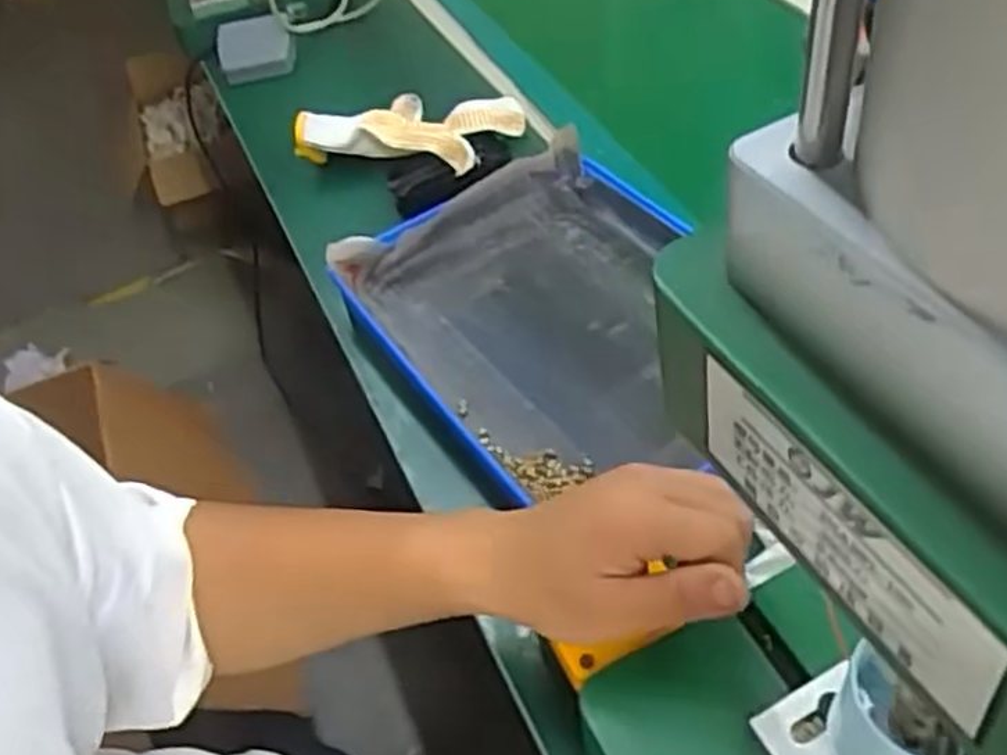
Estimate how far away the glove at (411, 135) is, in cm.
84.8
